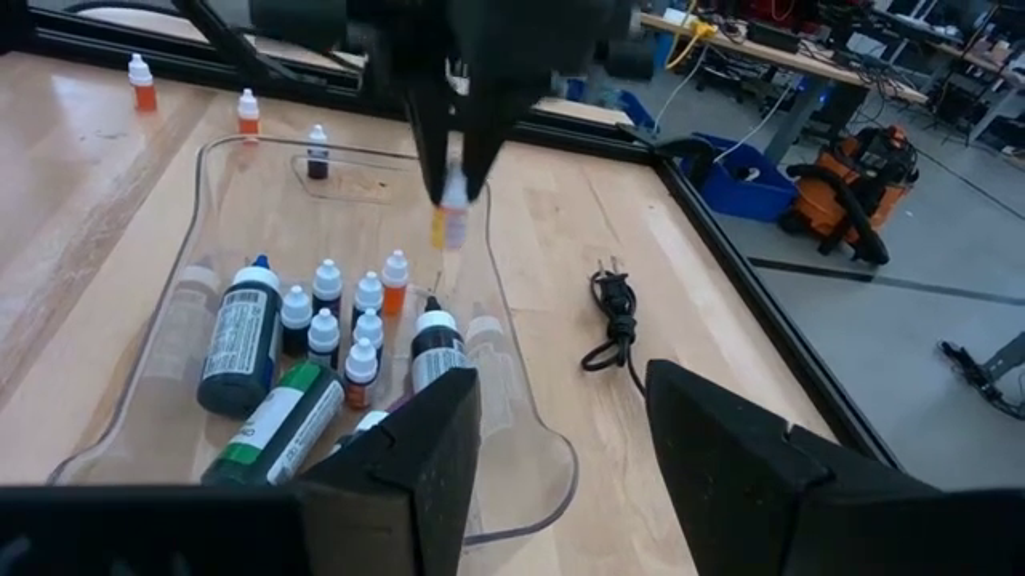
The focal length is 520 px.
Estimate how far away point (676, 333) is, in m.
0.443
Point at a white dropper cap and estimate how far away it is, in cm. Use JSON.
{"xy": [329, 274], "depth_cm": 32.0}
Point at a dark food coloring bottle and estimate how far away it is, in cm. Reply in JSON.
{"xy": [241, 365], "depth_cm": 27.0}
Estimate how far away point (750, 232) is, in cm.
257.8
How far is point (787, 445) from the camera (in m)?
0.068
